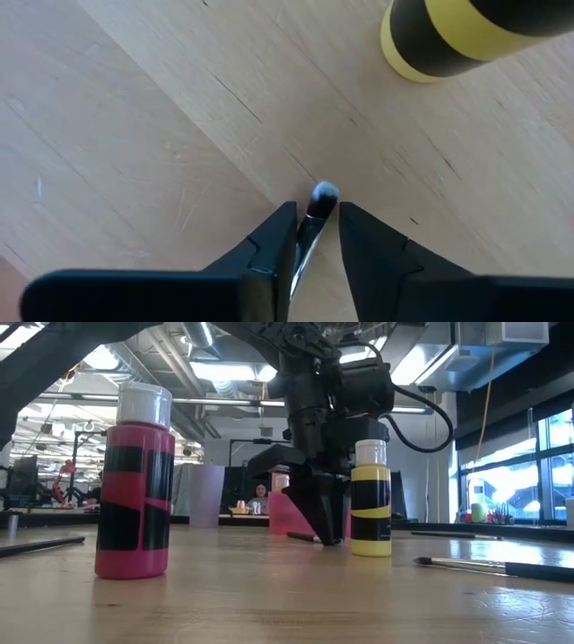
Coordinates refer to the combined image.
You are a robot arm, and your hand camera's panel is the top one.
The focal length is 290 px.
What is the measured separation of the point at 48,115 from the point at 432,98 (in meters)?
0.14

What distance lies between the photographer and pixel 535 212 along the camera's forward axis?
4.02 inches

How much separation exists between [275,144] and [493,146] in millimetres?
76

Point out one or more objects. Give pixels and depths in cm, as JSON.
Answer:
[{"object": "thin paintbrush", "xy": [316, 205], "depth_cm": 10.3}]

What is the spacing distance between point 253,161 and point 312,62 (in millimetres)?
39

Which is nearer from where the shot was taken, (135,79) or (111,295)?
(111,295)

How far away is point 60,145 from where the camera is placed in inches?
4.08

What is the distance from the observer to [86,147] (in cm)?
10.3

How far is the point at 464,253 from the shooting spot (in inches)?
4.11

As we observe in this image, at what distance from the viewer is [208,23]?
0.10 m

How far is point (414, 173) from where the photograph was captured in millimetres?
102

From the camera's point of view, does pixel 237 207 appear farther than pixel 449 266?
Yes

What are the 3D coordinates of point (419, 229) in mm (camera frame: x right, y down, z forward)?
(47, 24, 104)

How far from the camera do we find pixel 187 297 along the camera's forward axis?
0.04 metres

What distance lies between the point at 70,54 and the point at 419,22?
11.2 cm

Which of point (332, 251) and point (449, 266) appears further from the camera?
point (332, 251)

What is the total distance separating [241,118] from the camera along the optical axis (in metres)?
0.10

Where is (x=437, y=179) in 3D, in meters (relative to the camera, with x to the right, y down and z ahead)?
(0.052, 0.006, 0.102)
